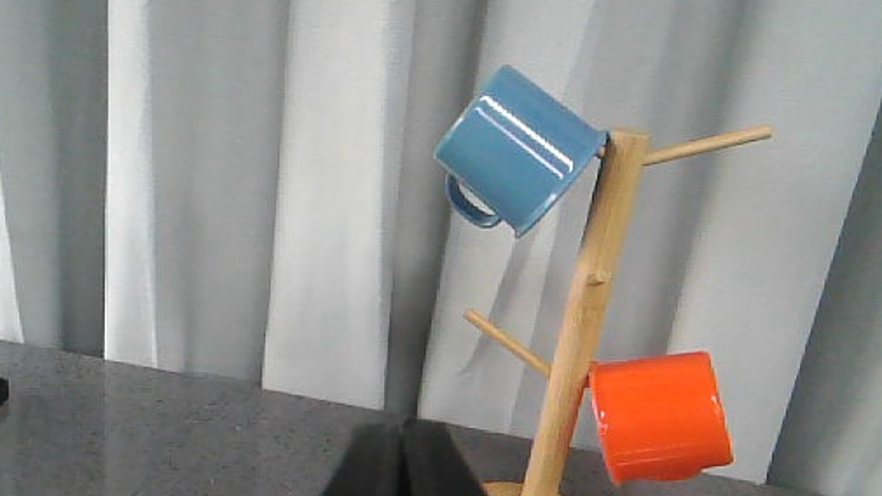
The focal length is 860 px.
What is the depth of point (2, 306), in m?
0.73
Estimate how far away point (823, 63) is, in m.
0.55
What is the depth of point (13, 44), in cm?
63.0
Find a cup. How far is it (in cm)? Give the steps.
Location: (517, 149)
Edges: (460, 118), (562, 195)
Span in pixels = √((562 − 460)² + (195 − 118)²) = 128 px
True span ≈ 6.6 cm
Distance = focal length × true span ÷ span in pixels = 860 × 6.6 ÷ 128 = 44.3 cm
